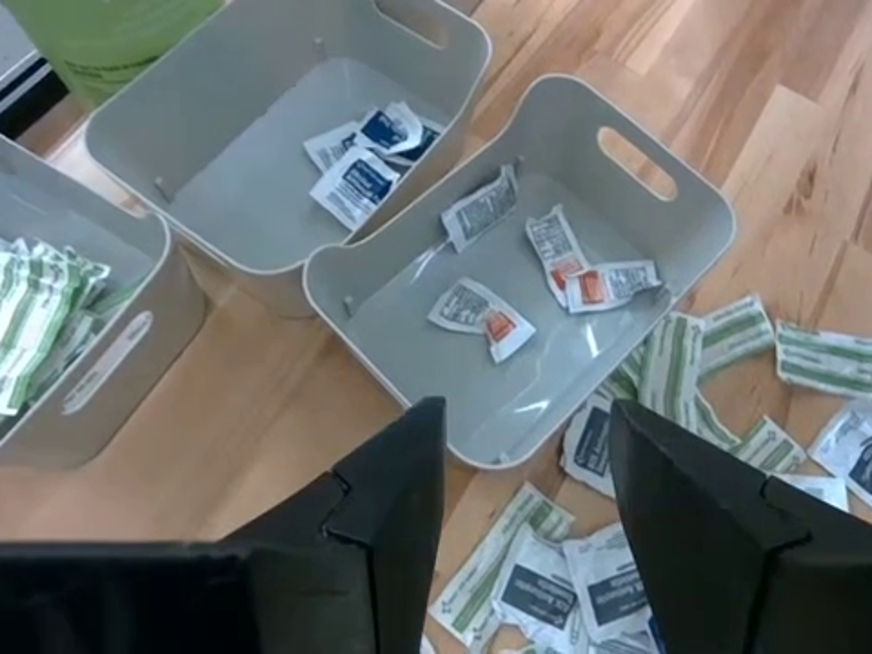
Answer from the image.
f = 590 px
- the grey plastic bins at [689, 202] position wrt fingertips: 4 inches to the right, 0 inches up, 9 inches forward.
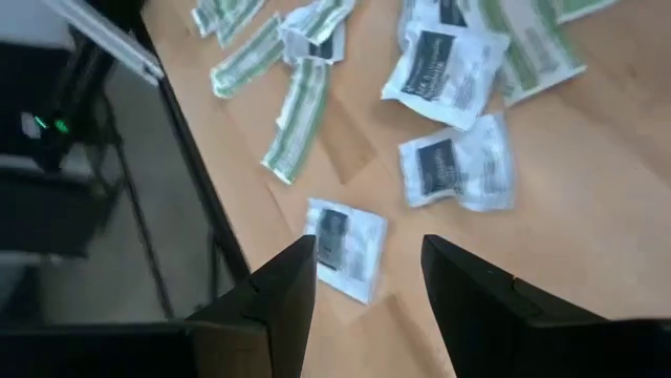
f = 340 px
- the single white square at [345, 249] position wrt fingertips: 0 inches to the left, 2 inches down, 3 inches forward.
